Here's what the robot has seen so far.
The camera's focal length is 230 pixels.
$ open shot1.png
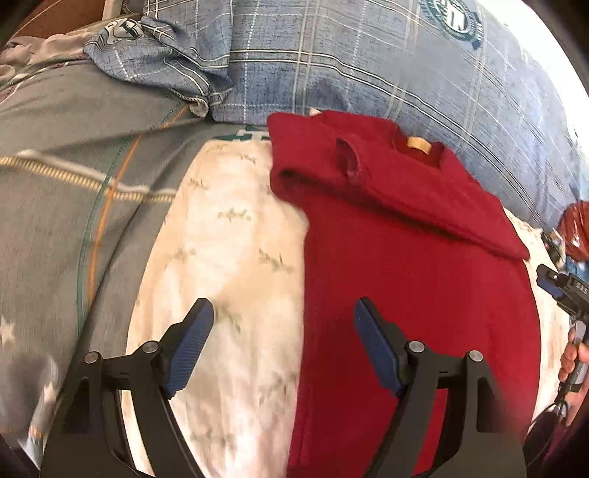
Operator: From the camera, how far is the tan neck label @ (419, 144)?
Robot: 277 millimeters.
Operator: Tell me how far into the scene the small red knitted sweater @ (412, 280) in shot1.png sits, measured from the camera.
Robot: 145 millimeters.
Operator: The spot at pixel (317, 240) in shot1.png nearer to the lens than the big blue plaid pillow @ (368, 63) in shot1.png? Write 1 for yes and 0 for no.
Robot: 1
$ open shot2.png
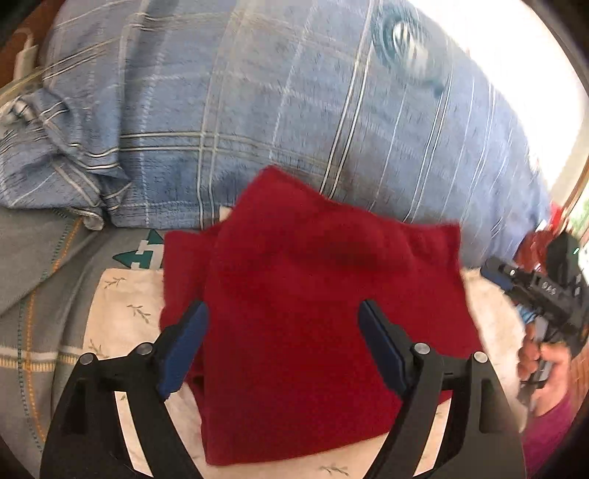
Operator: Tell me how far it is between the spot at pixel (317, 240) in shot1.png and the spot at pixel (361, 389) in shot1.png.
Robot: 98 millimeters.
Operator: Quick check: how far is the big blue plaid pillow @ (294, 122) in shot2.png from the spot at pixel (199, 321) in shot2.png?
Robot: 216 millimeters.
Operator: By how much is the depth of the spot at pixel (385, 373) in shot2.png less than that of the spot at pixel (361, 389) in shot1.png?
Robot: 28 millimeters.
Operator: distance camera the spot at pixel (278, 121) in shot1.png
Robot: 224 millimeters.
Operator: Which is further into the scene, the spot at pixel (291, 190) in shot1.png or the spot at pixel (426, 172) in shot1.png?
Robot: The spot at pixel (426, 172) in shot1.png.
